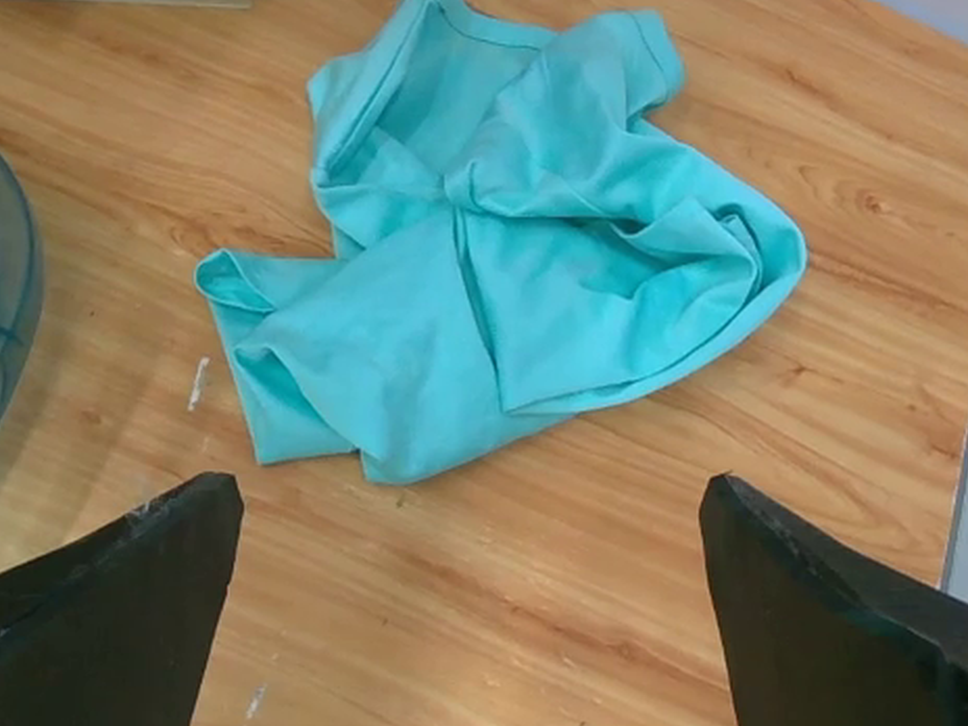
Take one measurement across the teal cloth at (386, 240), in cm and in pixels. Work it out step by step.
Physical size ≈ 22.7 cm
Edge pixels: (210, 307), (667, 135)
Apparent size = √((667 - 210)² + (307 - 135)²) = 488 px
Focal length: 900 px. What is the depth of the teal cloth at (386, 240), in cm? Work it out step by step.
Distance from the camera = focal length × physical size / apparent size = 900 × 22.7 / 488 = 41.9 cm
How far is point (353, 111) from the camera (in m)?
0.423
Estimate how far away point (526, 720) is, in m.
0.393
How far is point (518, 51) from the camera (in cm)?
49.7
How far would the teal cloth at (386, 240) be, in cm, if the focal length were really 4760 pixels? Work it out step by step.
Distance from the camera = focal length × physical size / apparent size = 4760 × 22.7 / 488 = 221.4 cm
